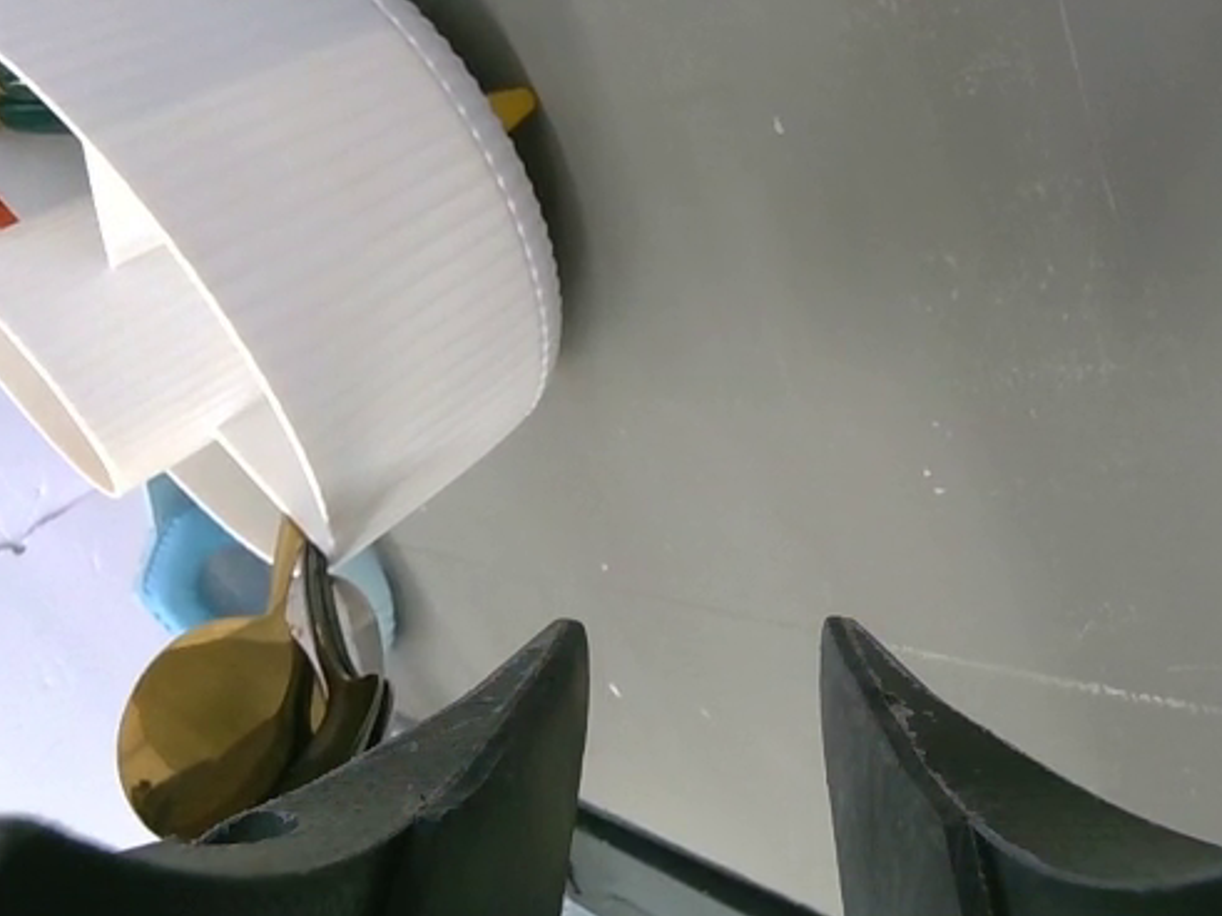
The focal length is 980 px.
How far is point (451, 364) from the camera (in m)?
0.222
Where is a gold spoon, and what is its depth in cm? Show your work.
Pixel: (220, 705)
Edge pixels: (180, 638), (297, 746)
Apparent span = √((297 - 180)² + (746 - 638)²) = 159 px
Real span ≈ 3.2 cm
Distance from the camera = focal length × real span / apparent span = 980 × 3.2 / 159 = 19.7 cm
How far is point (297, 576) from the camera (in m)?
0.224
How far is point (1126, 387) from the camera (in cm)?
18.0
